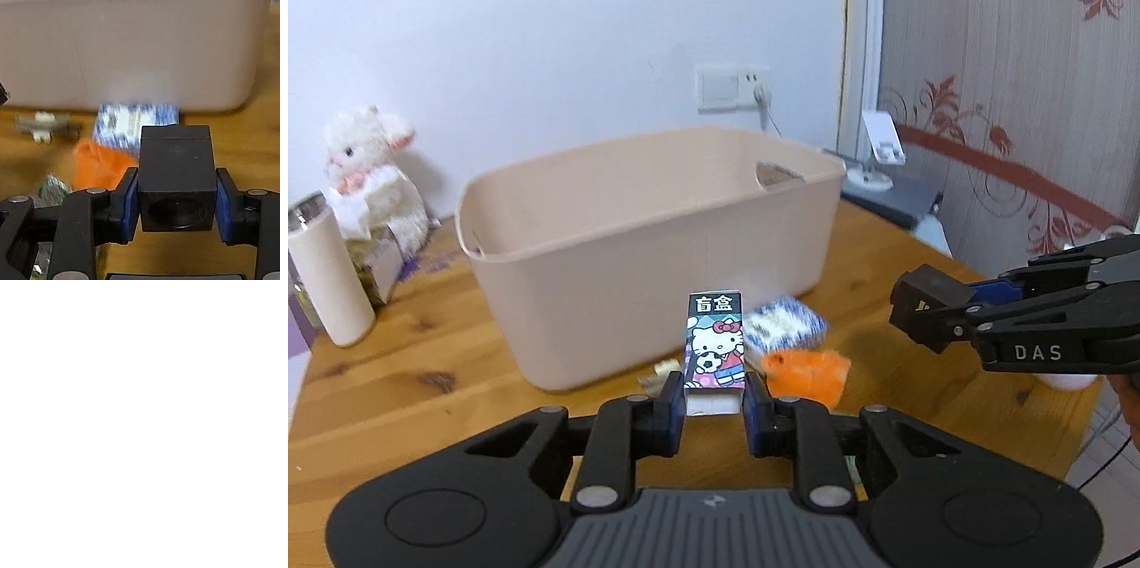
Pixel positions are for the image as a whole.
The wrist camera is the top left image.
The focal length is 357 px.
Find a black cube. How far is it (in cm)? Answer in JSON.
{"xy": [176, 170], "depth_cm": 12.9}
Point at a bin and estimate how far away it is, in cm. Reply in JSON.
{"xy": [104, 56], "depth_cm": 26.4}
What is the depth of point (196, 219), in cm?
12.8
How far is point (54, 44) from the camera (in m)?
0.26
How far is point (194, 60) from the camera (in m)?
0.27
